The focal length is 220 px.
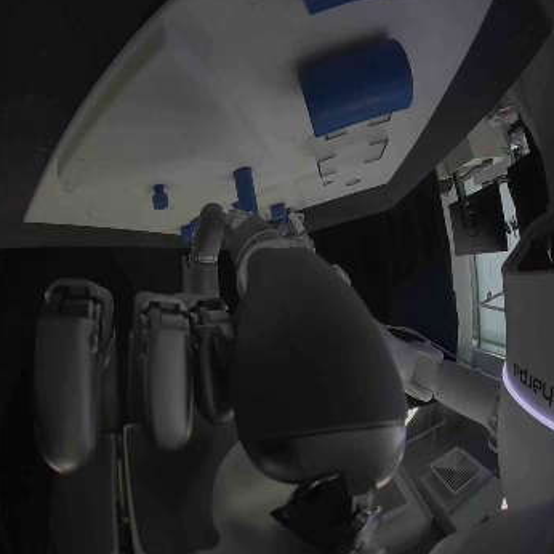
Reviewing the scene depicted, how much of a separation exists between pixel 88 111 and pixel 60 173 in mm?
45

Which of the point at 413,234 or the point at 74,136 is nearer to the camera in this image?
the point at 74,136

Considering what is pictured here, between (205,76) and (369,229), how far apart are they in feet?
4.311

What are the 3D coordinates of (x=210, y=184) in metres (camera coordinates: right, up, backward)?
(-0.059, 0.068, -0.184)

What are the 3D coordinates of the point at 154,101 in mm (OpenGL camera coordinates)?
(-57, 71, -81)

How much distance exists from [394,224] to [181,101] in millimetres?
1397

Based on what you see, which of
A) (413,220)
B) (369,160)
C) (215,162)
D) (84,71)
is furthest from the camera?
(413,220)

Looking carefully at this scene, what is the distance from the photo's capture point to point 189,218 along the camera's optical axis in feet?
0.963

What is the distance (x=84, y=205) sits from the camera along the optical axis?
15.1cm

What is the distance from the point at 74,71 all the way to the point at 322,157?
190 mm

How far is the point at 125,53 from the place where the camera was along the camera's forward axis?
2.49 inches

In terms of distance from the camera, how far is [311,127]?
166 mm

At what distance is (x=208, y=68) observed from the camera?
0.292ft

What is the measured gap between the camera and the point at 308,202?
363 mm

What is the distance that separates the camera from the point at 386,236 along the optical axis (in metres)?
1.247

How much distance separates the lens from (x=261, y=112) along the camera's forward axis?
0.135m

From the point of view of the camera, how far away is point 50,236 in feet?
0.557

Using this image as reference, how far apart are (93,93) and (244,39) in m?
0.086

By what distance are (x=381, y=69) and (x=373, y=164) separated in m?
0.179

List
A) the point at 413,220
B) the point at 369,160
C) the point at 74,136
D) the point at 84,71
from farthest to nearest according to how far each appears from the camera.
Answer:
the point at 413,220 → the point at 369,160 → the point at 74,136 → the point at 84,71

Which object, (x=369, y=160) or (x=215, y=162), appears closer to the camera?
(x=215, y=162)

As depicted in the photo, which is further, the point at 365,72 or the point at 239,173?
the point at 239,173

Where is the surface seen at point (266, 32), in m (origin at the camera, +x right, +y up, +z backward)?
(0.000, 0.096, -0.081)
